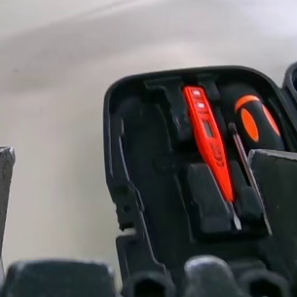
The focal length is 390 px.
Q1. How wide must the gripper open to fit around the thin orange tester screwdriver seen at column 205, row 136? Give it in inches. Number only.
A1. 0.7

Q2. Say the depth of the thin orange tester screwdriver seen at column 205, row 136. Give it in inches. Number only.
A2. 10.7

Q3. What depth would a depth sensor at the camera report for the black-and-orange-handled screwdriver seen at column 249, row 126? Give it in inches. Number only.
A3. 10.9

